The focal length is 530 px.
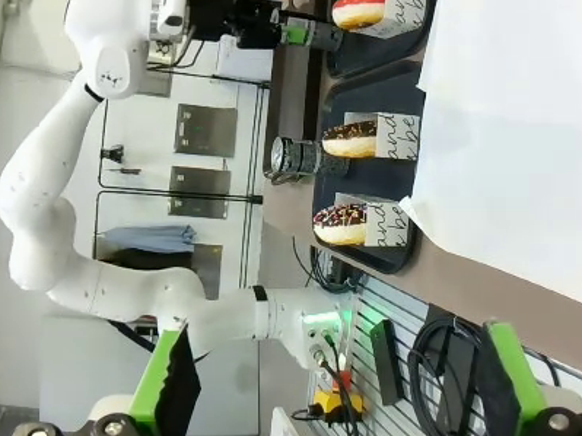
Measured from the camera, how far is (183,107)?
176.72 inches

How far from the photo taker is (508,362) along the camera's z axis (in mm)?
110

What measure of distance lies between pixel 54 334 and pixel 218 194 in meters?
1.880

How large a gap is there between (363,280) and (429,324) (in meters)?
0.286

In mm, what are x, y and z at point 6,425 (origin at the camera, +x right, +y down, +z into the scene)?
(-2498, 1838, 3928)

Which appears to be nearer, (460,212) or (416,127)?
(460,212)

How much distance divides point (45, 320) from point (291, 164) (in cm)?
377.5

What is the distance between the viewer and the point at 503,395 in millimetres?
107

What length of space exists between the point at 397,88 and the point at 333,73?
244mm

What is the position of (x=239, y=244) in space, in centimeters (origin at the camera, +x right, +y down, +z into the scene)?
(-46.1, 23.8, 474.4)

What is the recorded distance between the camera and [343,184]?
80.7 cm

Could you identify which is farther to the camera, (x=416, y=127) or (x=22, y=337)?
(x=22, y=337)

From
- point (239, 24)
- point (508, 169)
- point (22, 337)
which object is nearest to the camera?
point (508, 169)

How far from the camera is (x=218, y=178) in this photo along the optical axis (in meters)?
4.633

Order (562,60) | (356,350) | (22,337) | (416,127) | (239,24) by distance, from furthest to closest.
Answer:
1. (22,337)
2. (356,350)
3. (239,24)
4. (416,127)
5. (562,60)

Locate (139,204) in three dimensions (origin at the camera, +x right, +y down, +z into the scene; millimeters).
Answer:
(-1320, -104, 4469)

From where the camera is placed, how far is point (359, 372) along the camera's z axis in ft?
3.405

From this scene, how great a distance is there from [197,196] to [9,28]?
2262mm

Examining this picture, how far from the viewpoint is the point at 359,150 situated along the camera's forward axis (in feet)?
2.061

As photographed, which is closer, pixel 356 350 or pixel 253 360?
pixel 356 350

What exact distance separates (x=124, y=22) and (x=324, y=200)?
429 mm

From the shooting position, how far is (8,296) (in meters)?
4.125

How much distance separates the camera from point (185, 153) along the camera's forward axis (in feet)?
14.882
